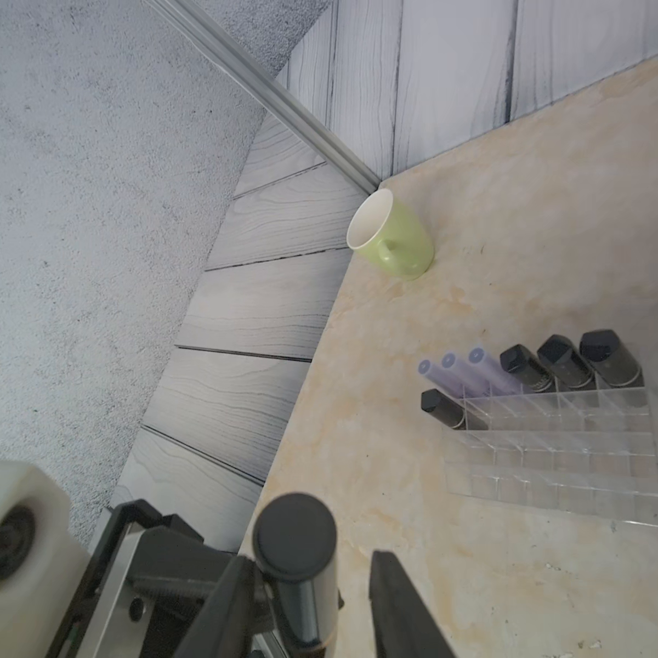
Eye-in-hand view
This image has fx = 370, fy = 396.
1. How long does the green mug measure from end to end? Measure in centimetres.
12.2
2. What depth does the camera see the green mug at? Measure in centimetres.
44.8
